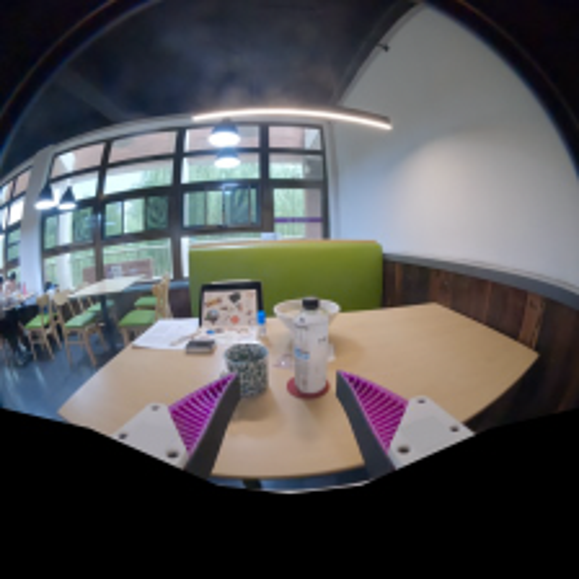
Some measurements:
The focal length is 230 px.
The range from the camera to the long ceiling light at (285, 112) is 99 cm.
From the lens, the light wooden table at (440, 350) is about 54 cm away.
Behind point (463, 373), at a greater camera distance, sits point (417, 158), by 85 cm.
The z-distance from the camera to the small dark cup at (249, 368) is 40 cm.
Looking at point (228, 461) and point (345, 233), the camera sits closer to point (228, 461).
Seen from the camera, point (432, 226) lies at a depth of 125 cm.
